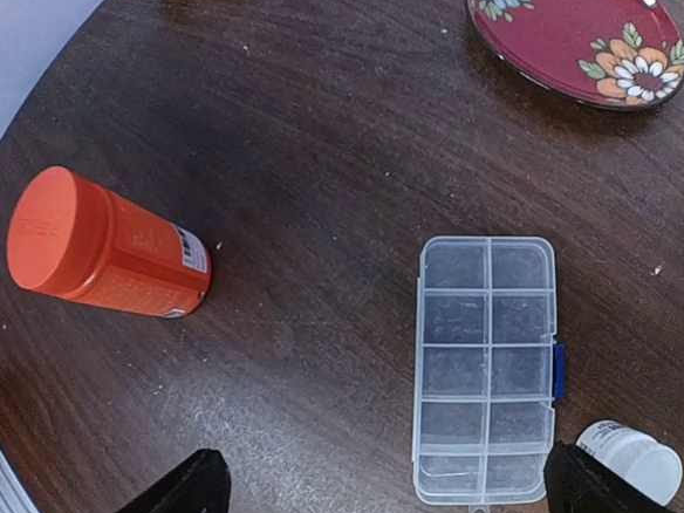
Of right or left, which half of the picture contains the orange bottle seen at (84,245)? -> Left.
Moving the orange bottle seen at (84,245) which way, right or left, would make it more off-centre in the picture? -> Left.
